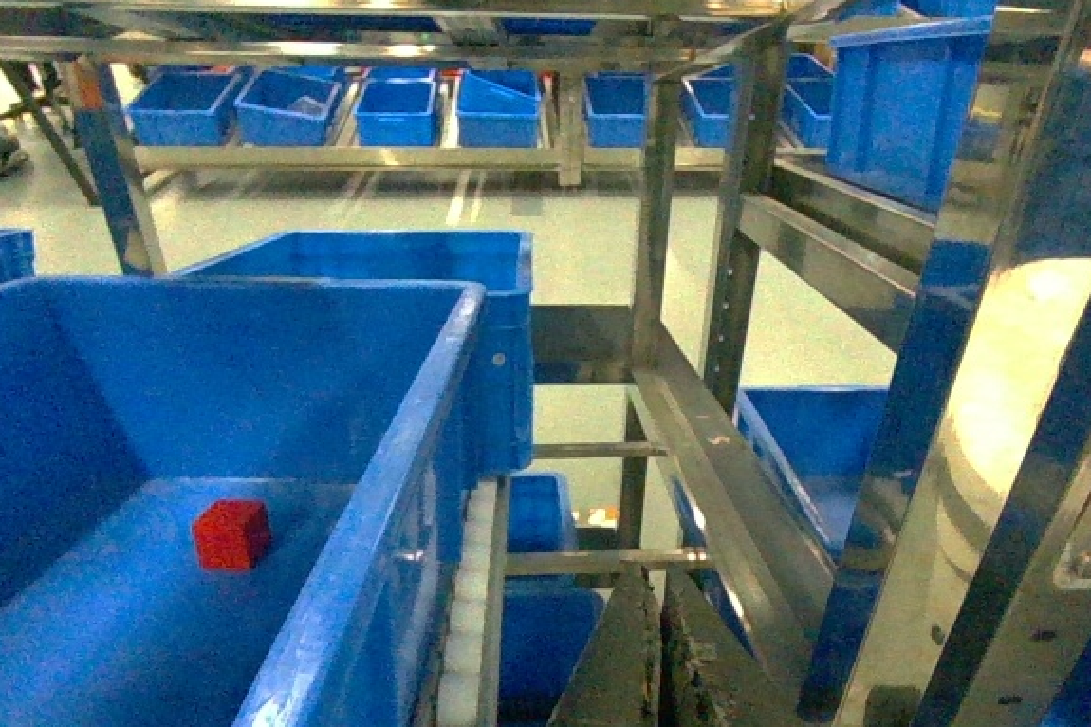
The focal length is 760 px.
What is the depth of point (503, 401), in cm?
63.8
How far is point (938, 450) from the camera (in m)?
0.265
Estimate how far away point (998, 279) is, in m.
0.229
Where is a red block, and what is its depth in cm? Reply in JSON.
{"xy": [232, 534], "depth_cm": 49.9}
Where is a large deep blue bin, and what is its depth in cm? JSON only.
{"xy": [160, 705], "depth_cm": 40.8}
